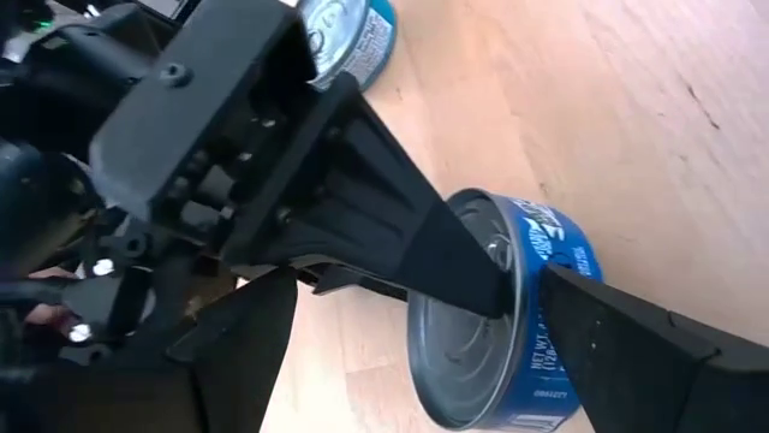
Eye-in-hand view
[request] To get the lid @ 460,342 straight ahead of the gripper, up or down in its camera view?
[reply] down
[request] Would the tool's pointing direction hit within 2.5 cm of the can @ 489,378? True or false?
[reply] False
[request] Must the jaws be moved left so they line up with the lid @ 460,342? True or false?
[reply] False
[request] Along the approach direction, how far is the lid @ 460,342 past the fingertips? Measure in cm. Digits only.
[reply] 1.9
